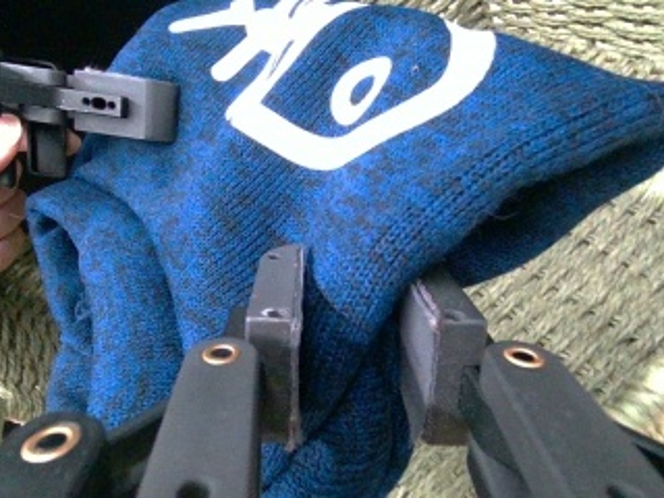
Q1. What depth would a depth sensor at the camera report for pixel (579, 100)?
A: 50 mm B: 80 mm
A1. B

Q2. Where along the depth axis is the garment at (297, 196), counting from the camera?
A: 112 mm B: 53 mm
A2. A

Q3. Need to know the nearer one: pixel (360, 65) or pixel (409, 208).
A: pixel (360, 65) B: pixel (409, 208)
A3. B

Q4. Could you check which is nearer to the camera, pixel (50, 156) or pixel (405, 380)?
A: pixel (405, 380) B: pixel (50, 156)
A4. A

Q5. Say the depth of pixel (546, 333).
A: 209 mm B: 96 mm C: 1001 mm D: 458 mm
A5. A

Q6. What depth would a depth sensor at the camera report for pixel (108, 357)?
A: 126 mm B: 536 mm C: 1103 mm D: 260 mm
A6. A

Q7. What distance is there between pixel (579, 100) and the garment at (297, 196)?
A: 194 mm B: 345 mm C: 109 mm D: 61 mm
A7. D

